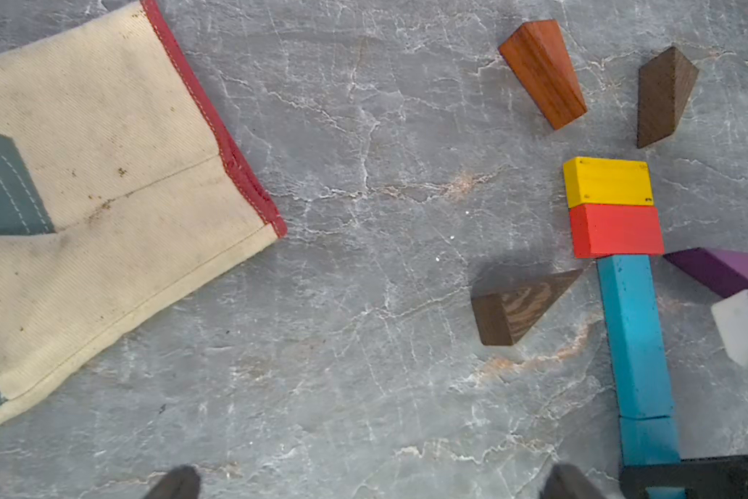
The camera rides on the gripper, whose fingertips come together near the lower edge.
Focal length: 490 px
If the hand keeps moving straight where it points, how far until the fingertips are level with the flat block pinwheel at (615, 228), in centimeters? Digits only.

21

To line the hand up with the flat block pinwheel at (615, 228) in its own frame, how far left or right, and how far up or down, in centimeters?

right: 16, down: 6

